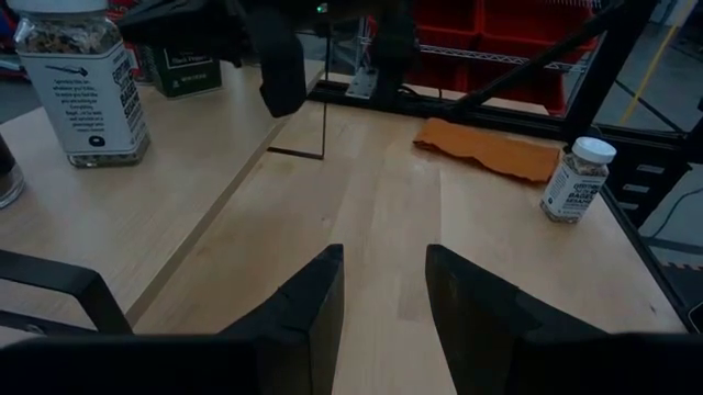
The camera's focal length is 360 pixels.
Q1. Does the white-labelled jar lie left or right of the jaws?
A1. Left

Q2. How much more must the gripper move forward for its fingers to be level with the white-labelled jar?
A2. 4.3 in

